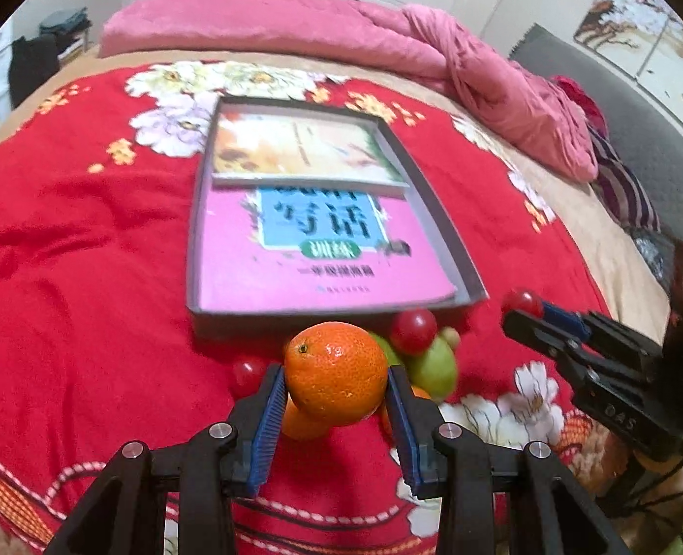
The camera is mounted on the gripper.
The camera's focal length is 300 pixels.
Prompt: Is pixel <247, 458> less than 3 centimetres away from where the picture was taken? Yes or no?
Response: no

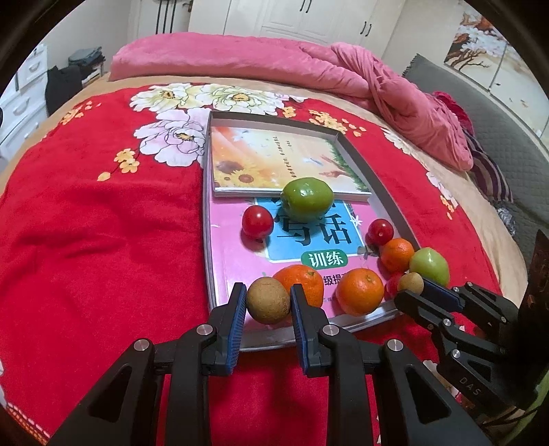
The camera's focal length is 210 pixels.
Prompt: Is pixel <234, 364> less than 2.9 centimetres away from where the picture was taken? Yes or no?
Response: no

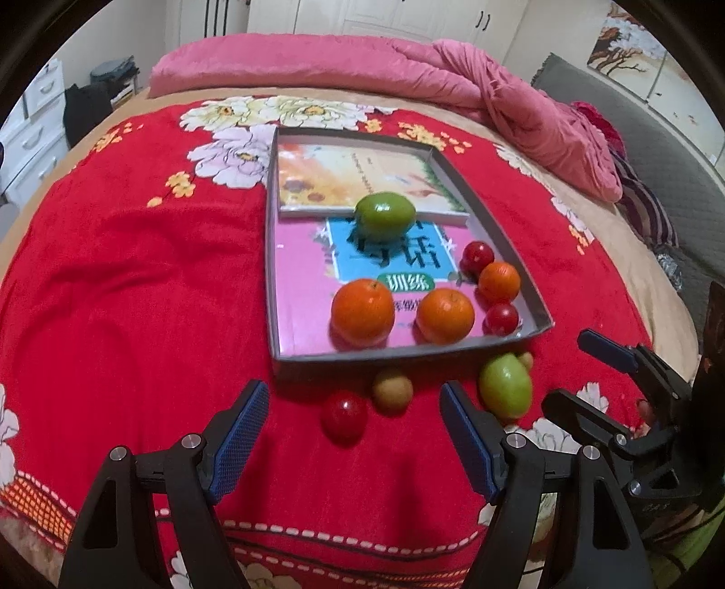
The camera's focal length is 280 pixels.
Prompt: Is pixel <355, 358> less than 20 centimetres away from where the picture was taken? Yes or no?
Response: yes

